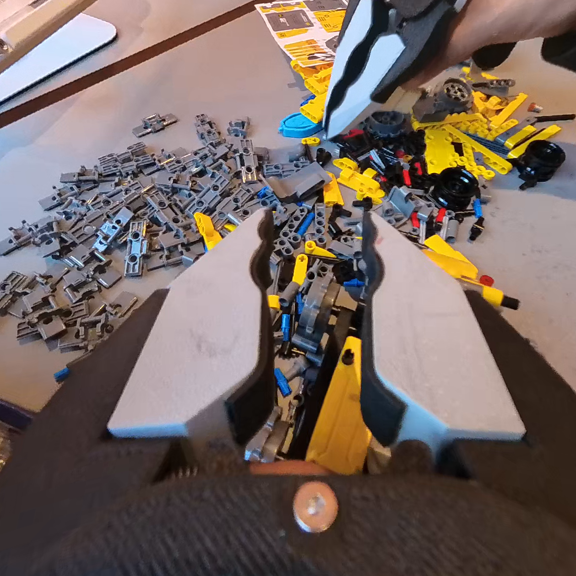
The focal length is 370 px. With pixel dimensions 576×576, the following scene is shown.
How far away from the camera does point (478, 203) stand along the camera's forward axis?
269 millimetres

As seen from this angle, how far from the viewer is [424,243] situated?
0.25 metres

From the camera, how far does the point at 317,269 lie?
23.5 centimetres

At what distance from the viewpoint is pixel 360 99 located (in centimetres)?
25.2

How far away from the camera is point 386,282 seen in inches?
3.70

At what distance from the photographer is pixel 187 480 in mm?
57

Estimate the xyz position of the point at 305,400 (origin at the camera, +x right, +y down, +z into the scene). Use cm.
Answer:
(1.1, 6.0, 20.9)

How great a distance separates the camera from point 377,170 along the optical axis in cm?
28.4

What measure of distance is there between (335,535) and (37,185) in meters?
0.33

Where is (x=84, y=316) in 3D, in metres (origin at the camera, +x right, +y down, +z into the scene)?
(-0.117, 0.015, 0.231)

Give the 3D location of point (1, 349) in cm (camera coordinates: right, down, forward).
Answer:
(-16.2, 3.3, 23.2)

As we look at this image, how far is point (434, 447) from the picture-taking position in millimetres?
65

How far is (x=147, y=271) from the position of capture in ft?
0.83

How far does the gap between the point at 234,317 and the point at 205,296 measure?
1.1cm
